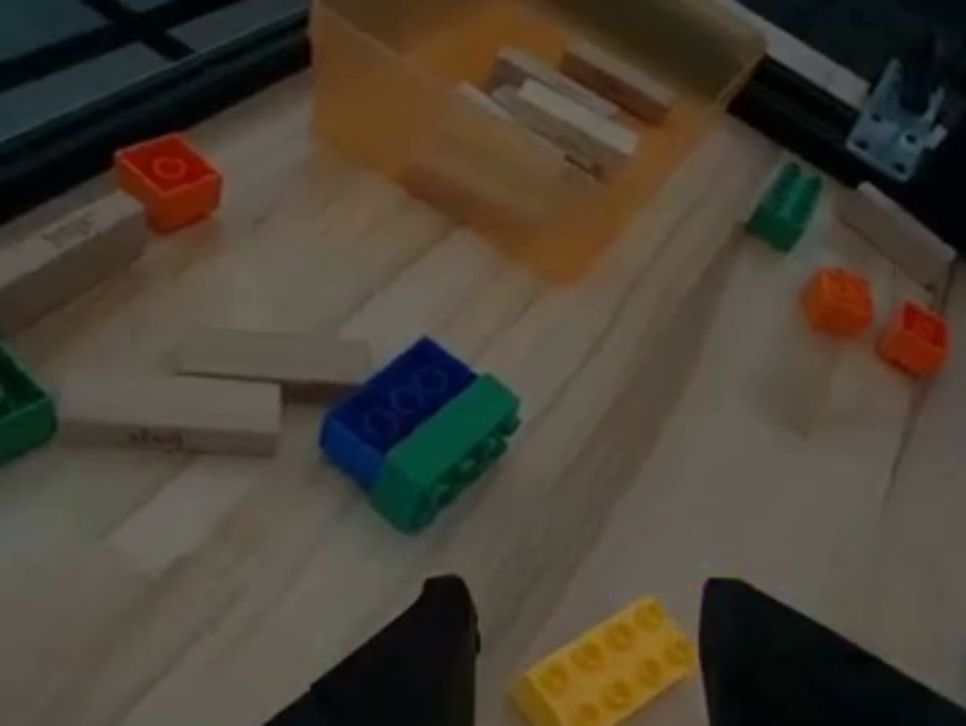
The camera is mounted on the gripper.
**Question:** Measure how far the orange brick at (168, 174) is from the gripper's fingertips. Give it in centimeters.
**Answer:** Roughly 34.8 cm.

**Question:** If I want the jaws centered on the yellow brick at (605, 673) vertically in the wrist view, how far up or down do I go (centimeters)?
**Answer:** Down by 11.2 cm.

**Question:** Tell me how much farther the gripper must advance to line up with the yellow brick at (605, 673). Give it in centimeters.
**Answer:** Roughly 16.6 cm.

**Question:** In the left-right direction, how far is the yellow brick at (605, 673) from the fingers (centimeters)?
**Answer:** Right by 1.9 cm.

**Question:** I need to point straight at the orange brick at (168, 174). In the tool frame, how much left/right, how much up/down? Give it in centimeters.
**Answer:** Left by 16.3 cm, up by 5.0 cm.

